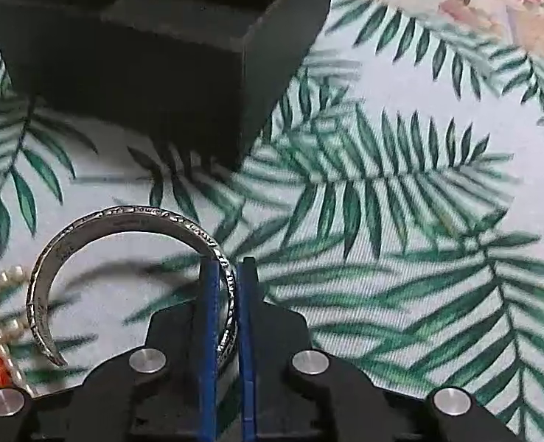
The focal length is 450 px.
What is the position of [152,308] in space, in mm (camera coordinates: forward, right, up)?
(142, -38, -29)

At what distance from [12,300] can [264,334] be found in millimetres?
98

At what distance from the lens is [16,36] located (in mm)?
159

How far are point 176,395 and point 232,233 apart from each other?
87 millimetres

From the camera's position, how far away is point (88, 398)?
6.9cm

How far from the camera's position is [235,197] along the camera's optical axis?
0.553ft

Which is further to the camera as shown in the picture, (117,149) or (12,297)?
(117,149)

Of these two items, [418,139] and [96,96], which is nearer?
[96,96]

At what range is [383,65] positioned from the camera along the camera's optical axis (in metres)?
0.221

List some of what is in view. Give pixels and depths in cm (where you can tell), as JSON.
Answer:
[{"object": "silver cuff bracelet", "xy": [113, 246]}, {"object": "open black box", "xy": [172, 32], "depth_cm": 13.2}]

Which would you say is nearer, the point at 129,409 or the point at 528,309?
the point at 129,409

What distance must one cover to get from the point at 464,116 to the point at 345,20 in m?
0.093

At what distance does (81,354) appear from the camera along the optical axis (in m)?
0.131

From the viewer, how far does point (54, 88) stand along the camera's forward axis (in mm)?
179

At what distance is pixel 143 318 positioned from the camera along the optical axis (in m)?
0.140

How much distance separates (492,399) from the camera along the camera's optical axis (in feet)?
0.423

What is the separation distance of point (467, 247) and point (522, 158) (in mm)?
64

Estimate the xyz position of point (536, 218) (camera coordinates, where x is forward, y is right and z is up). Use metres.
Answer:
(0.170, 0.113, -0.002)
